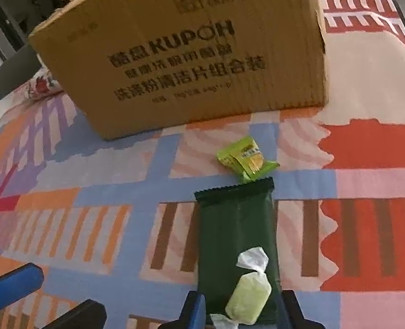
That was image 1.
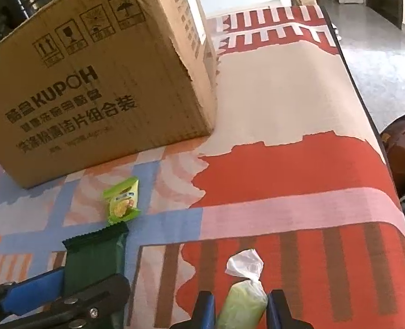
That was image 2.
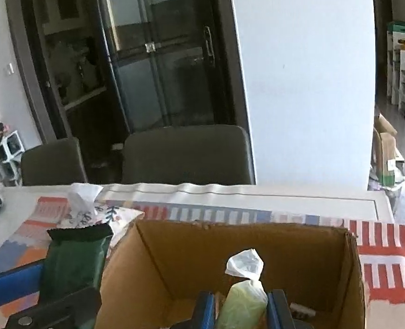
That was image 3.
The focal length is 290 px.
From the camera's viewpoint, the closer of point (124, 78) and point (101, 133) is point (124, 78).
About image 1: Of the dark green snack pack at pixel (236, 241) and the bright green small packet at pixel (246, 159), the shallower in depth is the dark green snack pack.
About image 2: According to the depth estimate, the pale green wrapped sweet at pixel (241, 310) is 10.4 cm from the camera.
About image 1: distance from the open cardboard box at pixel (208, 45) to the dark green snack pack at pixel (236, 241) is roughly 14.0 cm
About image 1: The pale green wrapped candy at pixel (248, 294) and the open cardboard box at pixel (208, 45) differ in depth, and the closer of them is the pale green wrapped candy.
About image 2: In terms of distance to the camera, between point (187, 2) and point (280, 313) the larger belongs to point (187, 2).
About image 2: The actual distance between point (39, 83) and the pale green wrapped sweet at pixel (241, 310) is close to 20.6 cm.
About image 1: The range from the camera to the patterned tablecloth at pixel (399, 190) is 15.3 cm.
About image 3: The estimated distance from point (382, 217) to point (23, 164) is 123.8 cm.
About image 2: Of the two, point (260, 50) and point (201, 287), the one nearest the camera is point (201, 287).
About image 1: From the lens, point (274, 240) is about 15.6 cm away.
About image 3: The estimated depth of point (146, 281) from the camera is 31.9 cm.
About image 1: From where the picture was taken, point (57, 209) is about 26.6 cm away.
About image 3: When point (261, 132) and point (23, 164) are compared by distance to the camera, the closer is point (23, 164).
